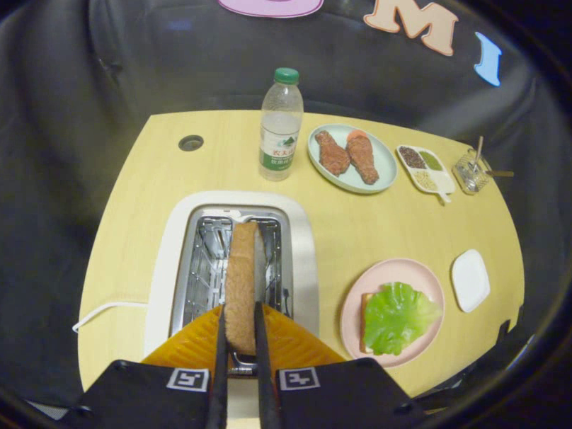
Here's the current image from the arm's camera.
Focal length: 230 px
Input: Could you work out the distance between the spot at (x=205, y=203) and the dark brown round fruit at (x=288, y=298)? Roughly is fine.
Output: Dark brown round fruit not found
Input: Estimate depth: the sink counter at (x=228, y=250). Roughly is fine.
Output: Not found
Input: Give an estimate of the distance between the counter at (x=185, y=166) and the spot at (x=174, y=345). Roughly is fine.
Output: Roughly 43 cm
